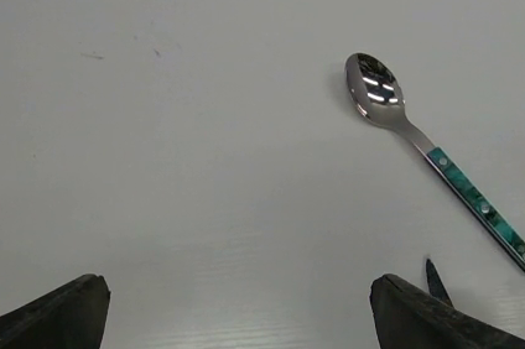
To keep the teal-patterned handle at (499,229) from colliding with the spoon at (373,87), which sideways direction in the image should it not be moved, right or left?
Left.
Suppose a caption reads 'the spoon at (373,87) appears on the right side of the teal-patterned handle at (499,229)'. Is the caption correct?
No.
